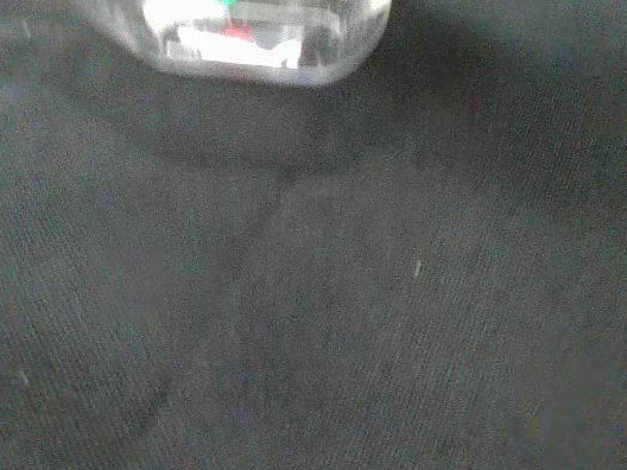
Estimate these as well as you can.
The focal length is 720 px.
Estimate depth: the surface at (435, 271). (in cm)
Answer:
13.3 cm.
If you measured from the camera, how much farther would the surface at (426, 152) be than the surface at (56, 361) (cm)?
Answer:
2.9 cm.
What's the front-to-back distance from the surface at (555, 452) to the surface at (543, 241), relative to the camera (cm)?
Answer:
2.3 cm.
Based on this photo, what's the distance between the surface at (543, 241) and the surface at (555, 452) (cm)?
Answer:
4.0 cm.
